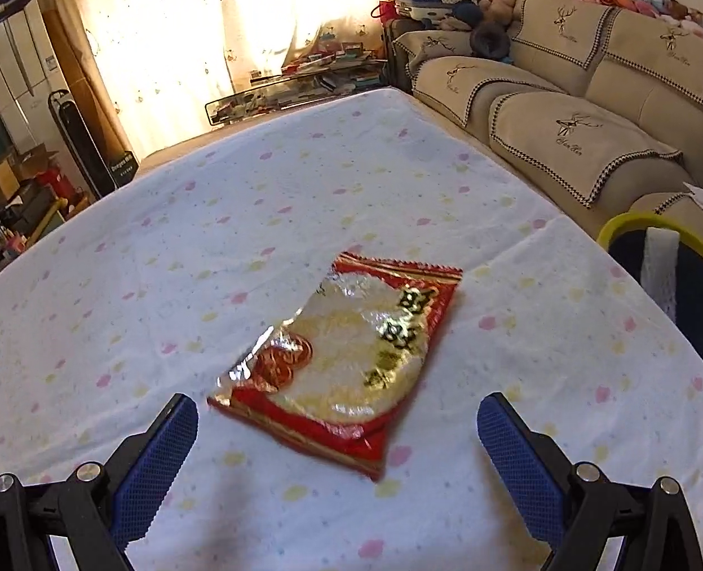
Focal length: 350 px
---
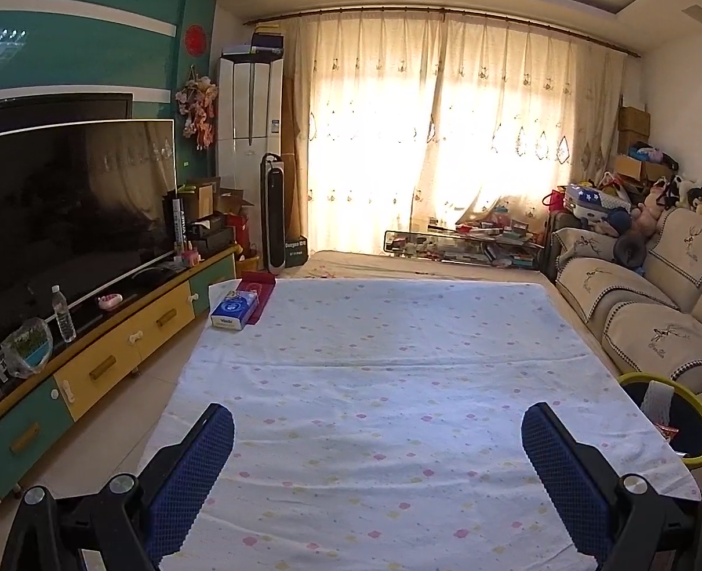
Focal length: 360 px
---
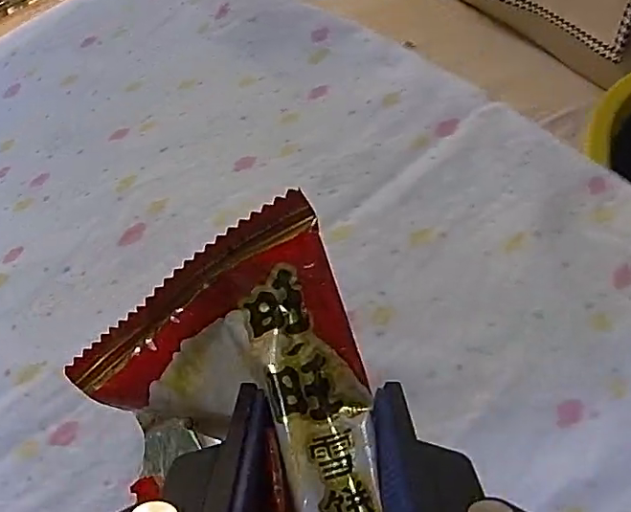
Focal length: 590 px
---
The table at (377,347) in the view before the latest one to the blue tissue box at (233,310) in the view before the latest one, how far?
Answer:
That's roughly 0.232 m.
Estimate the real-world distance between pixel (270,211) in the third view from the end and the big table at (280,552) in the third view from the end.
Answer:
They're about 0.208 m apart.
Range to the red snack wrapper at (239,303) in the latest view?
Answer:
That's 0.120 m.
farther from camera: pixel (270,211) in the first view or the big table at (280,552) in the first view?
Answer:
That's pixel (270,211) in the first view.
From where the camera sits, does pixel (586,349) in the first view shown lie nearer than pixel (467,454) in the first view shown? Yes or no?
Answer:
no
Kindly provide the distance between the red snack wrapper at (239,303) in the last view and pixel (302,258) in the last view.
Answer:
They're about 0.016 m apart.
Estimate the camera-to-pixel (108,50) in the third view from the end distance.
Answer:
1.610 m or so.
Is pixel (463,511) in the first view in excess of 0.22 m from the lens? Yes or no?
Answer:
no
